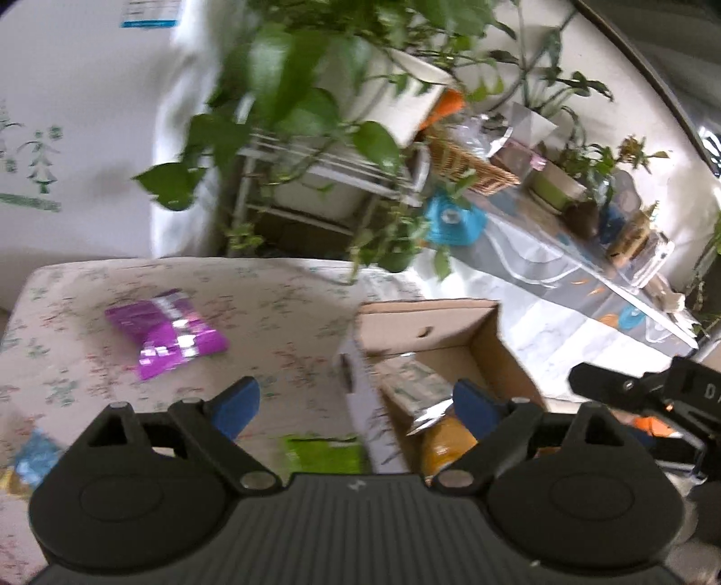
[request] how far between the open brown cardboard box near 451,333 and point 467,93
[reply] 34.9 centimetres
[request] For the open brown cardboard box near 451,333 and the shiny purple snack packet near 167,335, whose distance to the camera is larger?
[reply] the open brown cardboard box
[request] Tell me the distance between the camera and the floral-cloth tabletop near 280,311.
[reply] 38.6 centimetres
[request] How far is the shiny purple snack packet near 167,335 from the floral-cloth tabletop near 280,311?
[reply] 14.7 centimetres
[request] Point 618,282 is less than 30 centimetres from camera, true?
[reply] no
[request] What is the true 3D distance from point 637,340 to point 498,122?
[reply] 68.7 centimetres
